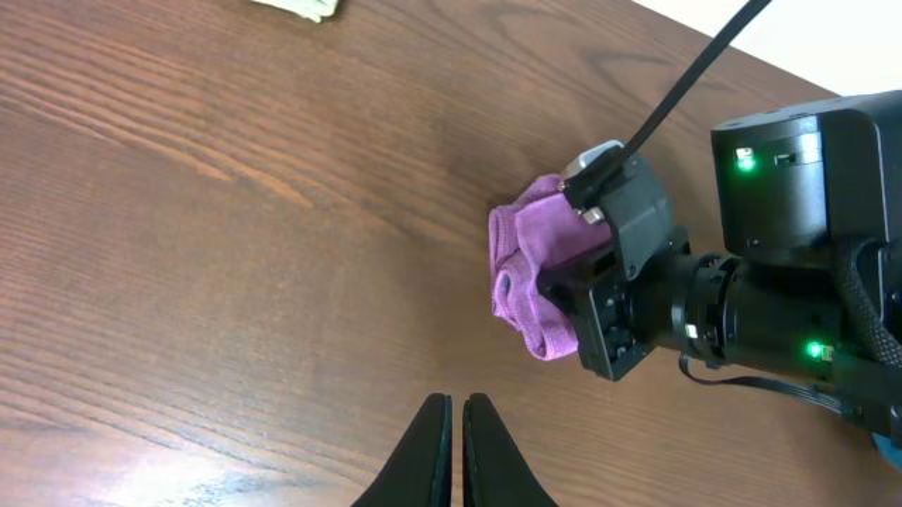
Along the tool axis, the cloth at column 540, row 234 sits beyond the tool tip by 24.9 cm.
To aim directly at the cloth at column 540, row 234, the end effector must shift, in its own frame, down.
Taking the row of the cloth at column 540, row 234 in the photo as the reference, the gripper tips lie below it.
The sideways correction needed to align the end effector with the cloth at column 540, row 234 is 6.5 cm to the right.
